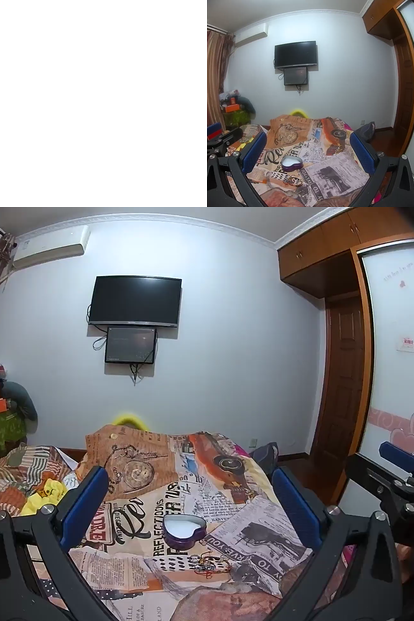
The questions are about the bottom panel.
Operator: Find the distance between the point at (143, 403) and the camera. Report lengths in millimetres. No need to be exact.
Robot: ~1574 millimetres
Operator: Work out how far the point at (212, 476) is from the purple heart-shaped box near (185, 532). Report lengths in millimetres. No need to be exact.
Robot: ~443 millimetres
Operator: Is the purple heart-shaped box near (185, 532) in excess of 700 millimetres from the lens? True or false?
Robot: False
Operator: Now find how far the printed cloth near (257, 535) is from the door near (342, 398). Report lengths in millimetres. No need to be exact.
Robot: ~1958 millimetres
Operator: Can you tell me which is farther away, the printed cloth near (257, 535) or the door near (342, 398)?
Robot: The door
Operator: Is it the point at (118, 269) or the point at (211, 440) that's closer to the camera?
Robot: The point at (211, 440)
Operator: Looking at this photo, would you say the point at (138, 440) is nearer to the camera than the point at (212, 369)? True or false?
Robot: True
Operator: Which one is closer up, the point at (212, 476) or the point at (63, 383)?
Robot: The point at (212, 476)
